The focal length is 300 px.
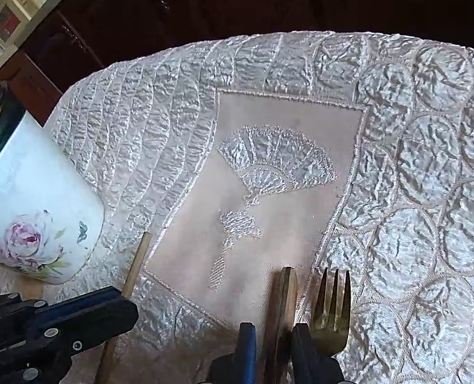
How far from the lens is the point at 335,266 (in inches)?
4.96

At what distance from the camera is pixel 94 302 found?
13.1 cm

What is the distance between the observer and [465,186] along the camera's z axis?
0.105m

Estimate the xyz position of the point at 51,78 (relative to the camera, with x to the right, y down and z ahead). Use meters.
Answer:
(-0.806, -0.547, 1.053)

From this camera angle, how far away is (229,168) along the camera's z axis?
0.607 feet

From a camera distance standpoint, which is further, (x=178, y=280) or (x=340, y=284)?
(x=178, y=280)

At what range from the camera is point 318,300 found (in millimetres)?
120

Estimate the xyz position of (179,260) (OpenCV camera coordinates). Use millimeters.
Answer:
(-34, 39, 166)

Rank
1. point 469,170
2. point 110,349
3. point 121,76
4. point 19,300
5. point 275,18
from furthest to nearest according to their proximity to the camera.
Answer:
point 275,18, point 121,76, point 110,349, point 19,300, point 469,170

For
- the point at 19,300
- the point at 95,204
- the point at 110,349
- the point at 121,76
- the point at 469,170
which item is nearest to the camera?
the point at 469,170

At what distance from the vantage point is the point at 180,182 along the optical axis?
0.200 meters

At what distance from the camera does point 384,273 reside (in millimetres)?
114

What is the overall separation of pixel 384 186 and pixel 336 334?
0.073 m

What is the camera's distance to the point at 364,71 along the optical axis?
0.137 m

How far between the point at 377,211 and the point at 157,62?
217 mm

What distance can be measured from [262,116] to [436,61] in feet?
0.344

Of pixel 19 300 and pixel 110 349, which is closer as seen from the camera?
pixel 19 300

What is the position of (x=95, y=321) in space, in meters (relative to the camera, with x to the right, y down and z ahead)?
(-0.068, 0.056, 0.117)

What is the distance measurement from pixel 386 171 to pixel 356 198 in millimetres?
20

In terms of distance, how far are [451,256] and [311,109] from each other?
0.104m

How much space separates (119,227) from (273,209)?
122 mm

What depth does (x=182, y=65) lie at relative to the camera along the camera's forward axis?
0.710ft

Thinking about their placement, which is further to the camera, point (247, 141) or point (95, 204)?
point (95, 204)
